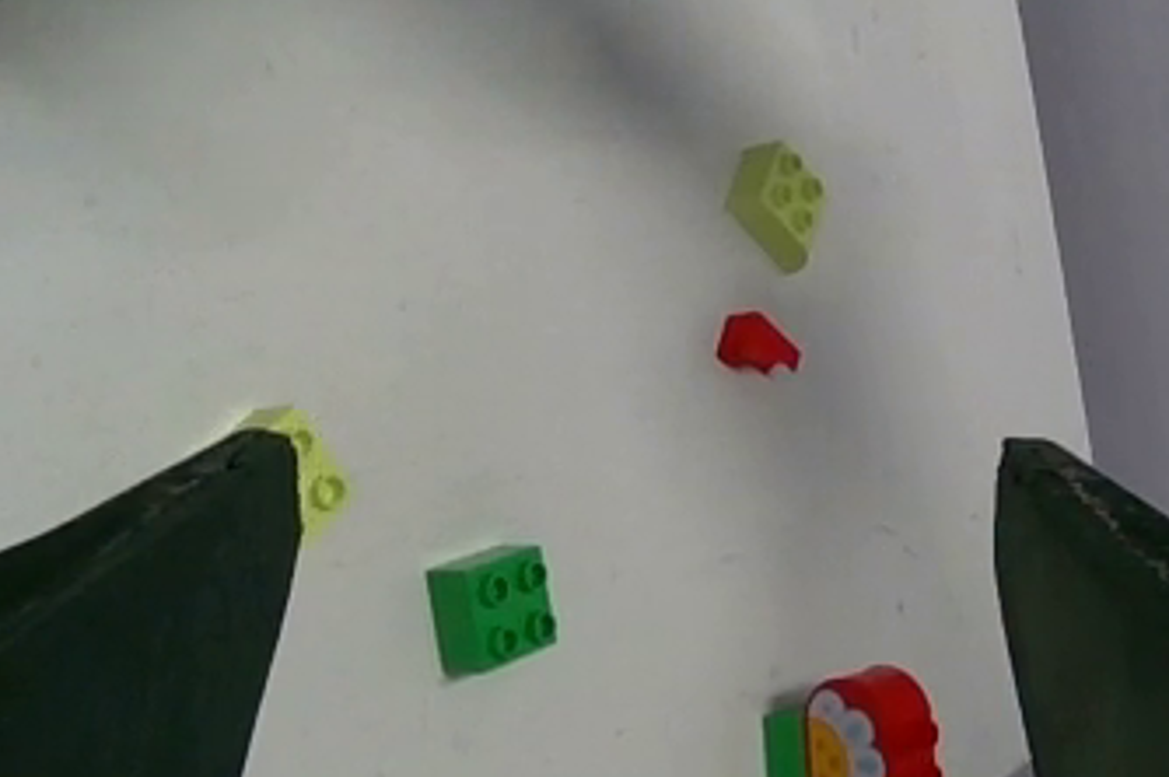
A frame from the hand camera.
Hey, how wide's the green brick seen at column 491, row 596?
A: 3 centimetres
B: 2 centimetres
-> A: 3 centimetres
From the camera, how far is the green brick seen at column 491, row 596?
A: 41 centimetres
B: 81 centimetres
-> A: 41 centimetres
